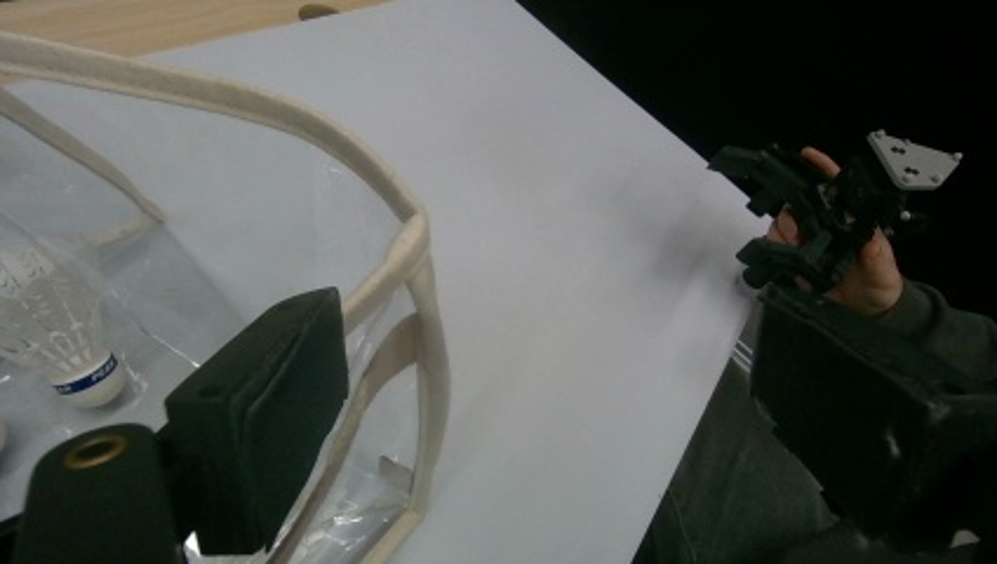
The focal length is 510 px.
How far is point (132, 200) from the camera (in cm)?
28.3
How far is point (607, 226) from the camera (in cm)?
48.5
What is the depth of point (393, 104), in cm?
46.0
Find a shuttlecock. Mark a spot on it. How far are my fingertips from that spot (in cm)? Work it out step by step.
Where the fingertips would meet: pixel (542, 315), depth ~ 11.4 cm
Shuttlecock: pixel (50, 301), depth ~ 21.3 cm
Forward = object depth - fingertip depth = 21.3 - 11.4 = 9.9 cm
Right of the fingertips ~ -19.9 cm
Down from the fingertips ~ 0.1 cm
Total distance = sqrt(forward**2 + right**2 + down**2) = sqrt(9.9**2 + (-19.9)**2 + 0.1**2) = 22.2 cm
